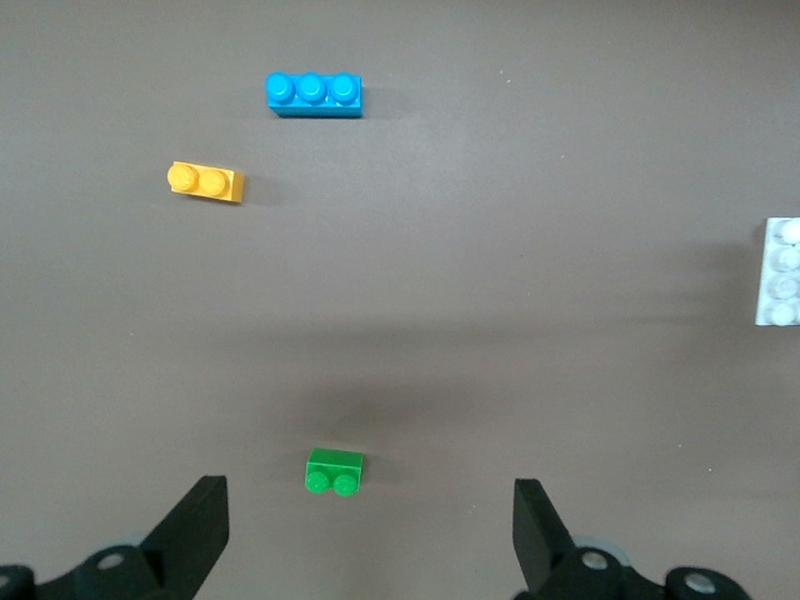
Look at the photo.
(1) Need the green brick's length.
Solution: 64 mm
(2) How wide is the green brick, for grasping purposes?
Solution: 43 mm
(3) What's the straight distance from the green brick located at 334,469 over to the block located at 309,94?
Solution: 406 mm
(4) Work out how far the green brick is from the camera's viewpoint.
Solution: 559 mm
